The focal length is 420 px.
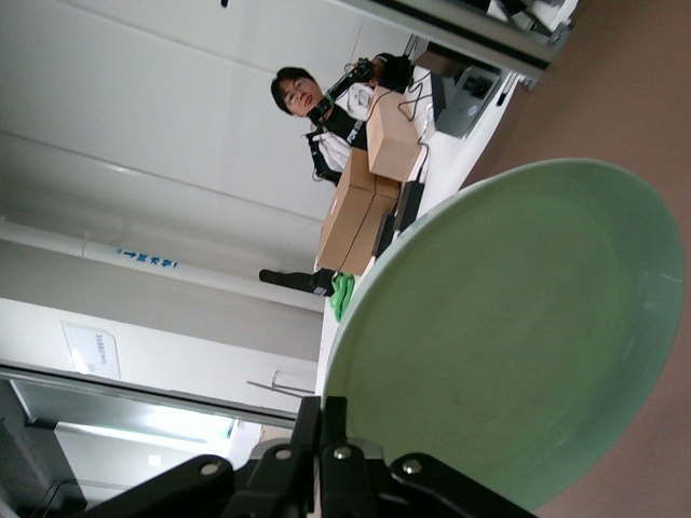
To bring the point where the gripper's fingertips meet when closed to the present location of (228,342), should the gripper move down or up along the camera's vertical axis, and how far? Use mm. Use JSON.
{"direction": "down", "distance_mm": 499}

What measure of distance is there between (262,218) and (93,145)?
3.797 feet

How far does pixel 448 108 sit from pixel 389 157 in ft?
1.027

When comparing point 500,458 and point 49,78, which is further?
point 49,78

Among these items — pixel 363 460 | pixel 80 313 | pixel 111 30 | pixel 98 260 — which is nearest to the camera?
pixel 363 460

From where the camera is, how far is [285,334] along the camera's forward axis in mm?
3133

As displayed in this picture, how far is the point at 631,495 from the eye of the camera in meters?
0.273

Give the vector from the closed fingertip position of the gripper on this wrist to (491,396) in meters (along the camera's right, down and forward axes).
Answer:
(0.078, 0.001, 0.034)

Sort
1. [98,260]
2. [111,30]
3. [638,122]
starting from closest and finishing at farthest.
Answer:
[638,122] → [111,30] → [98,260]

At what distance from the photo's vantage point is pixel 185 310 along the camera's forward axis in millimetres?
3019

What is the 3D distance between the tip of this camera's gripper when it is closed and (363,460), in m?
0.052

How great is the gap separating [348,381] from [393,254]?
0.056 meters

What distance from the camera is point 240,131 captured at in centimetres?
255.4

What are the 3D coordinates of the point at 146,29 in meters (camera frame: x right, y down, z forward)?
(-1.081, -1.250, 2.212)

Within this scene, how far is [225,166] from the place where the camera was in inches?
106.68

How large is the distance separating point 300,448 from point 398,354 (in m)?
0.062

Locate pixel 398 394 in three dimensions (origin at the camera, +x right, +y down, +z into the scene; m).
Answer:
(0.021, 0.056, 0.178)

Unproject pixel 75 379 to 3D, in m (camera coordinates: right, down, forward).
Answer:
(-0.809, 0.342, 1.224)

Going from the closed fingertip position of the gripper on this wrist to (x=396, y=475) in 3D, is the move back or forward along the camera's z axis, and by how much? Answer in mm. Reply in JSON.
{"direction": "back", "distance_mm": 57}

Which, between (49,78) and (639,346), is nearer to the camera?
(639,346)

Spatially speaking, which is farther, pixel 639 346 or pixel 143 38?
pixel 143 38

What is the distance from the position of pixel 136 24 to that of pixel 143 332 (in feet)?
6.284

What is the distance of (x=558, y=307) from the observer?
191 mm

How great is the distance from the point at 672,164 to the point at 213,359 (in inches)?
122.67

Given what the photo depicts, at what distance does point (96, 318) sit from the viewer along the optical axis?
2832 mm

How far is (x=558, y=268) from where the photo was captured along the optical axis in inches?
7.13

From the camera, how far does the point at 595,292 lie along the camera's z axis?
0.629 feet
